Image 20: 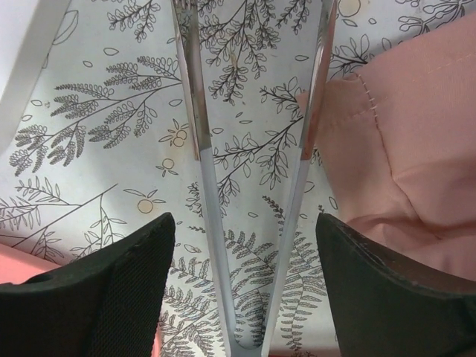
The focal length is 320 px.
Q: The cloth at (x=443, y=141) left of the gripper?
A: no
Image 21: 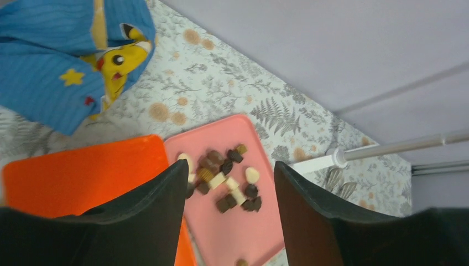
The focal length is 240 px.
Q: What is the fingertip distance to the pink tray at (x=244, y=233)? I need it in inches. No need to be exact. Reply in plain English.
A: I estimate 15 in.
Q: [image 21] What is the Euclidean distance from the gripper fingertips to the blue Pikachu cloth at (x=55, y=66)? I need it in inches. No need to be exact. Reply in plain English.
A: 12 in from the fingertips.
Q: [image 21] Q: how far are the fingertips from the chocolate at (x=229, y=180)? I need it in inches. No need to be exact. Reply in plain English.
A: 13 in.
